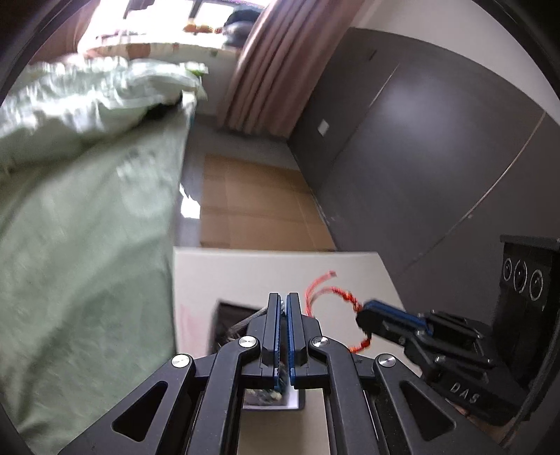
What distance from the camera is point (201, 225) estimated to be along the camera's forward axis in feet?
2.857

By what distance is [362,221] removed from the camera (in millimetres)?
964

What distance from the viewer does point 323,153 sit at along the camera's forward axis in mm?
1236

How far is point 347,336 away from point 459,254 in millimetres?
548

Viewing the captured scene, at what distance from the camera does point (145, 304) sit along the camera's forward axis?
22.5 cm

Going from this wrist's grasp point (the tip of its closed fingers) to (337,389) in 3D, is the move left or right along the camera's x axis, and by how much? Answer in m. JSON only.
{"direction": "right", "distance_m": 0.017}

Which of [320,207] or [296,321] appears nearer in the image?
[296,321]

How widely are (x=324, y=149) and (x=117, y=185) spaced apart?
1.184m

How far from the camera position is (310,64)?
1.088 m

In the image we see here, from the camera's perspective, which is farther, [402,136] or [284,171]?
[284,171]

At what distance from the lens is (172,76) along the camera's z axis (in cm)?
44.5

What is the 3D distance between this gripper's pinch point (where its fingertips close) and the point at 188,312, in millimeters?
170

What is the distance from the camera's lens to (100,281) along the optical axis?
203mm

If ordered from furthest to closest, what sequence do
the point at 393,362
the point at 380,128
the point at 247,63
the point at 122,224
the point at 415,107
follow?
the point at 247,63 → the point at 380,128 → the point at 415,107 → the point at 122,224 → the point at 393,362

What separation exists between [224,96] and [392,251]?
1.409m

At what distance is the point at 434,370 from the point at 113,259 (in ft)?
1.143

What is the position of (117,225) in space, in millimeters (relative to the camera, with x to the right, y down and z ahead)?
(-255, -27, 261)

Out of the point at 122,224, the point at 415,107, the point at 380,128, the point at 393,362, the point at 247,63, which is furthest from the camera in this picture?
the point at 247,63

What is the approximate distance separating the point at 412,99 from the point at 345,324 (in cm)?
94.7

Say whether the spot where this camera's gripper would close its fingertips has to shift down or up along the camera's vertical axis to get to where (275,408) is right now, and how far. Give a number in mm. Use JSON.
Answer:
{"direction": "down", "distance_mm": 129}

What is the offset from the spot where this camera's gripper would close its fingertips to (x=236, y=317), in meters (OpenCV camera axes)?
(-0.053, 0.052, 0.107)

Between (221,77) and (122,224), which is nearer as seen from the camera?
(122,224)

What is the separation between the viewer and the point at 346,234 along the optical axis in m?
1.054

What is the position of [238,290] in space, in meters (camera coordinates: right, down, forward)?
(-0.061, 0.065, 0.293)

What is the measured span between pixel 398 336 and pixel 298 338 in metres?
0.079

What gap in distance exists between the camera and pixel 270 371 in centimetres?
6.6

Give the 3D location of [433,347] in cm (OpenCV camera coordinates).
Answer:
(8.9, 6.1, 9.3)
